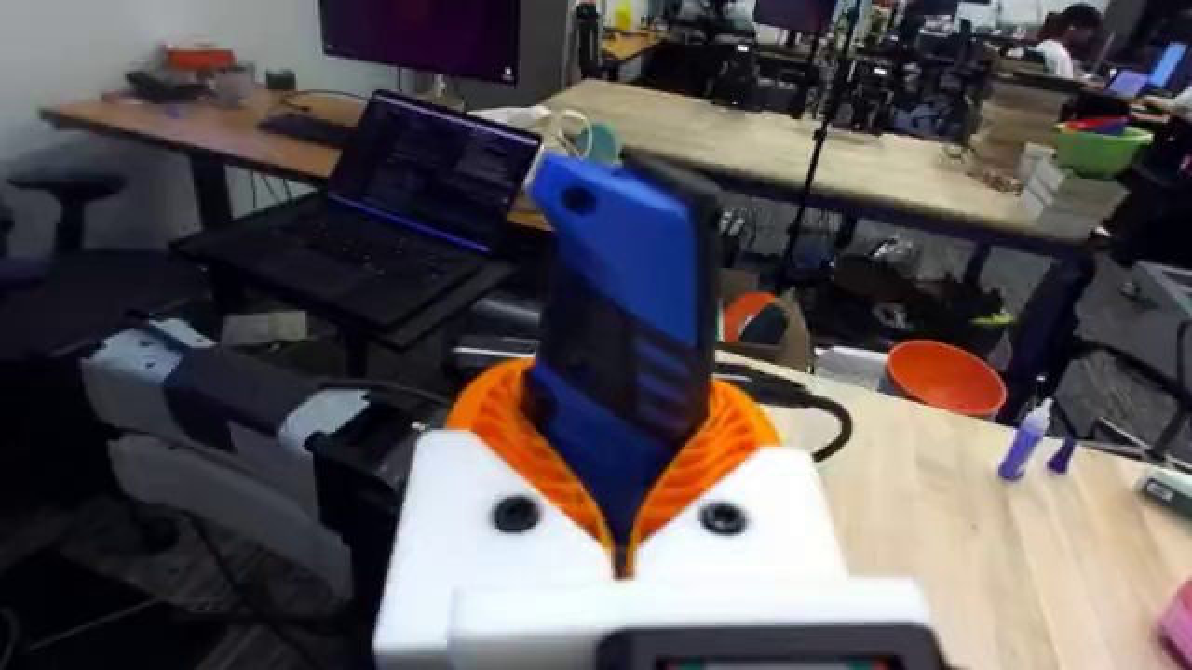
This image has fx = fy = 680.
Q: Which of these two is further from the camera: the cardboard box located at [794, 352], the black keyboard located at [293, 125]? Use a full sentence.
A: Of the pair the cardboard box located at [794, 352] and the black keyboard located at [293, 125], the one farther out is the black keyboard.
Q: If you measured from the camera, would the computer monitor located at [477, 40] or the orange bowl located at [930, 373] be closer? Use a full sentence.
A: Between the orange bowl located at [930, 373] and the computer monitor located at [477, 40], the nearer to the camera turns out to be the orange bowl.
